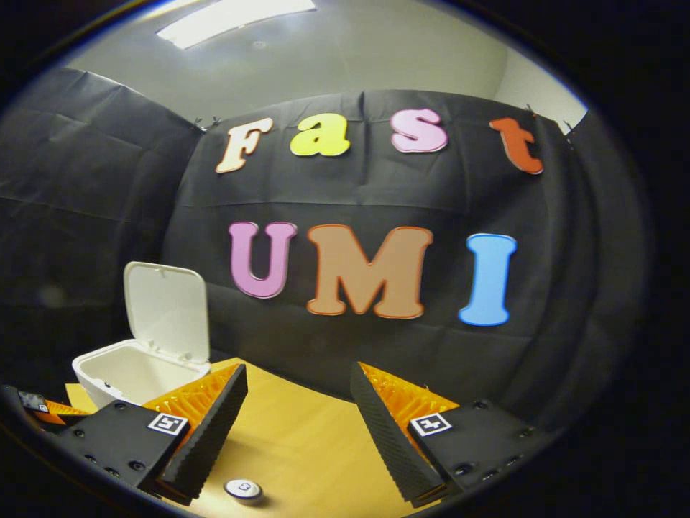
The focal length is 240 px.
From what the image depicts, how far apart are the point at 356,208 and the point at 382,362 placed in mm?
519

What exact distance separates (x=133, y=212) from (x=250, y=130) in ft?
2.371

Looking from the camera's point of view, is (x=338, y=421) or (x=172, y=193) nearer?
(x=338, y=421)

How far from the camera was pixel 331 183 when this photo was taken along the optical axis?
752 millimetres

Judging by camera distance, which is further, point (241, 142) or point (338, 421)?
point (241, 142)

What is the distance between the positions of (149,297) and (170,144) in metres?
1.174

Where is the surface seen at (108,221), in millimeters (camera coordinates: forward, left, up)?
(604, 966, 228)

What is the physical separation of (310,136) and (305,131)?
5.3 centimetres

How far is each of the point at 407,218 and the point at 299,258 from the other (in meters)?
0.356

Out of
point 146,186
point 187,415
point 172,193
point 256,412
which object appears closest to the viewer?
point 187,415

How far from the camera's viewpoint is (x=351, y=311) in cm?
66.6

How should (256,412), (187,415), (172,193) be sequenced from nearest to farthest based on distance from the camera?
1. (187,415)
2. (256,412)
3. (172,193)

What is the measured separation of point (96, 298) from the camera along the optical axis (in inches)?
20.59

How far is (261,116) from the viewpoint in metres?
0.958

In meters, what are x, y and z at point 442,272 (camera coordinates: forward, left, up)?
(0.622, -0.275, -0.034)

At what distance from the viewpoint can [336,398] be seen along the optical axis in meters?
0.641

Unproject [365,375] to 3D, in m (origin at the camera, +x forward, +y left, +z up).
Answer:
(0.119, -0.015, -0.074)

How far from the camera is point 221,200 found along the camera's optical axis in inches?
34.95

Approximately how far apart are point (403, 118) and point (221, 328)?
3.876 ft

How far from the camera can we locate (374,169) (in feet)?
2.384

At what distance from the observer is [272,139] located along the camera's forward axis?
89.1 centimetres

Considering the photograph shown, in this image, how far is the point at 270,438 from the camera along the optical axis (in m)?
0.387

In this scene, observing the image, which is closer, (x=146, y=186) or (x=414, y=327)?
(x=414, y=327)
